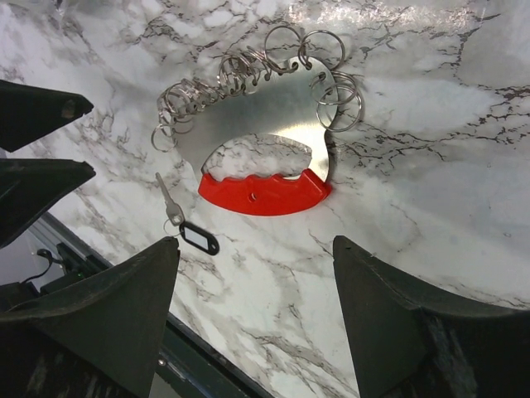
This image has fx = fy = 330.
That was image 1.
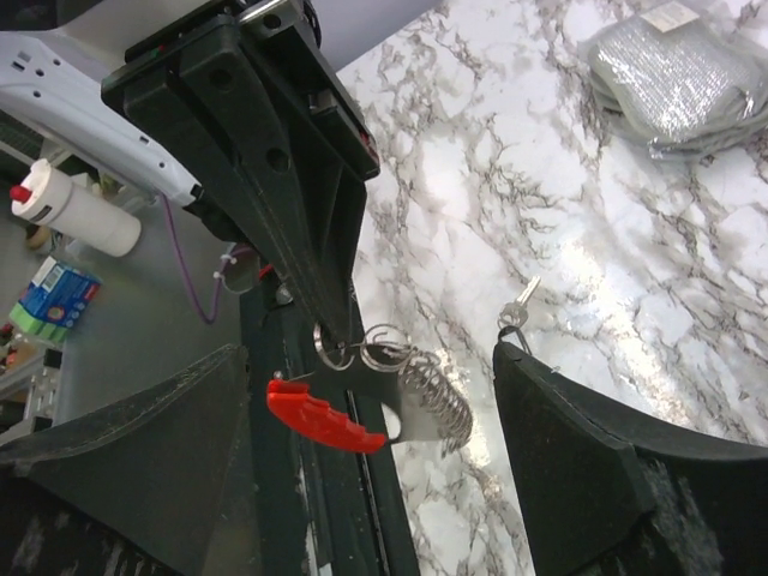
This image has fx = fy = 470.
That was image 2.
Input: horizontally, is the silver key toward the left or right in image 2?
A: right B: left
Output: A
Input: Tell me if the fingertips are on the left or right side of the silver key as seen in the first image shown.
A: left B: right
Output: B
